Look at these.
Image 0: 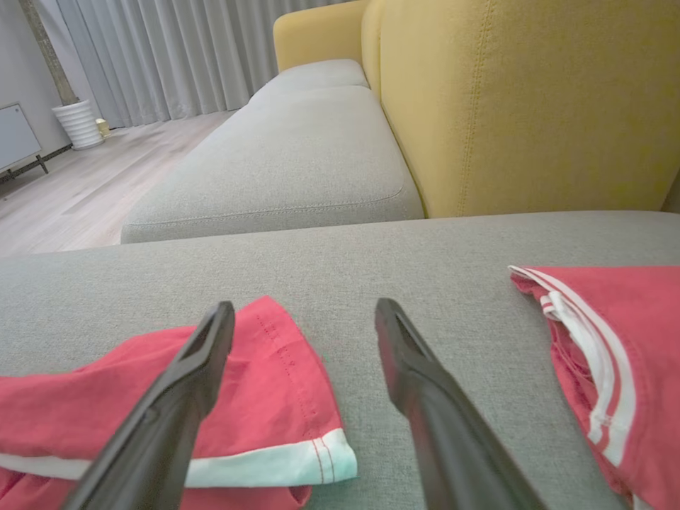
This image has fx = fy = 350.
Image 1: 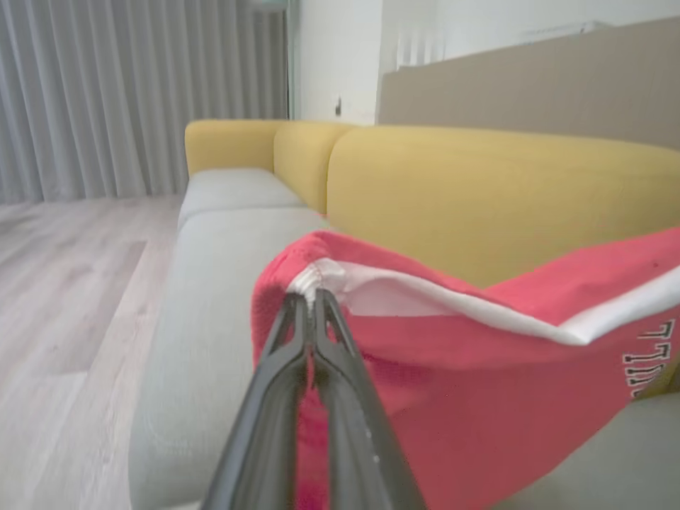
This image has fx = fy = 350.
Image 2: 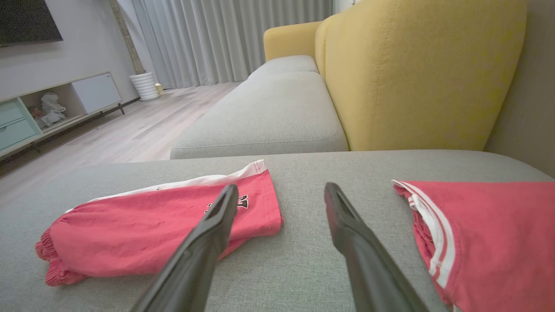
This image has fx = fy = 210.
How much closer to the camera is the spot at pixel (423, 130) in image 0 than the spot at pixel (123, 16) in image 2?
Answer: 231.4 cm.
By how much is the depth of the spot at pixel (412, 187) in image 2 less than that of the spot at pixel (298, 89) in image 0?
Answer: 120.7 cm.
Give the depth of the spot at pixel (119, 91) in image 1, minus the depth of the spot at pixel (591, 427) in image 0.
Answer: 268.6 cm.
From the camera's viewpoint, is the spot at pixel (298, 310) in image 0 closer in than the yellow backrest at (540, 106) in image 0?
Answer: Yes.
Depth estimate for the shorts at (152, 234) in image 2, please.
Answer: About 23.8 cm.
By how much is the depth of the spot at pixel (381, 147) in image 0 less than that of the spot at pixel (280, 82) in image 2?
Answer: 37.4 cm.
